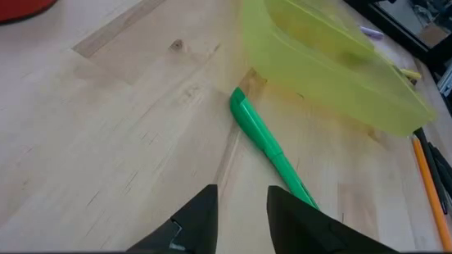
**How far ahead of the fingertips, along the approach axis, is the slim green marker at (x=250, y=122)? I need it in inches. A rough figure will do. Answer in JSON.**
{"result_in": 4}

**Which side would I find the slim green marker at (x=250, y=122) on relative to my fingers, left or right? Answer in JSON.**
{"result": "right"}

